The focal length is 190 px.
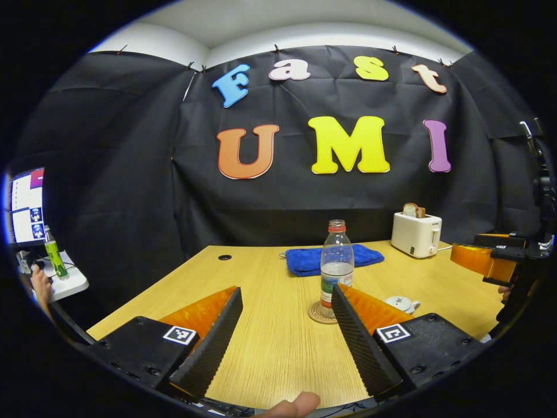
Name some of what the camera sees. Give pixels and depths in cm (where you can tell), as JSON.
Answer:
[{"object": "round woven coaster", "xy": [316, 314], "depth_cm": 30.1}, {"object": "red neck ring", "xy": [337, 229]}]

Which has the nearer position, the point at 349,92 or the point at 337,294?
the point at 337,294

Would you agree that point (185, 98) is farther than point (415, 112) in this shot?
Yes

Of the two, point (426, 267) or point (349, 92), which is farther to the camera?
point (349, 92)

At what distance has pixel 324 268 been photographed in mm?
291

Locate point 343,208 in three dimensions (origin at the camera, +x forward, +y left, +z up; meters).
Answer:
(0.711, -0.264, 0.004)

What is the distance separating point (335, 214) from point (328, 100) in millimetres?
591

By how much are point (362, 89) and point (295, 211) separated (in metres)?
0.754

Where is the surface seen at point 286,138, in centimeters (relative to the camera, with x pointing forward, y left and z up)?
(72.9, -3.0, 34.1)

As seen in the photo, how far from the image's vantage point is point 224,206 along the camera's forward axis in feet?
2.517

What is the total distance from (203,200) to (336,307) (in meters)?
0.776

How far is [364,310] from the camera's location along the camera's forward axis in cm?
9.3

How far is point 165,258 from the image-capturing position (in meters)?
0.701

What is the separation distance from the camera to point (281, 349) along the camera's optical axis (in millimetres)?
214

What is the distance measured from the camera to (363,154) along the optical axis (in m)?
0.681

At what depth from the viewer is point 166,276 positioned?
0.457m

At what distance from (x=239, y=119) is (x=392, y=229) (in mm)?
912

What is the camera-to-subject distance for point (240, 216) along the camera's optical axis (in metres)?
0.771
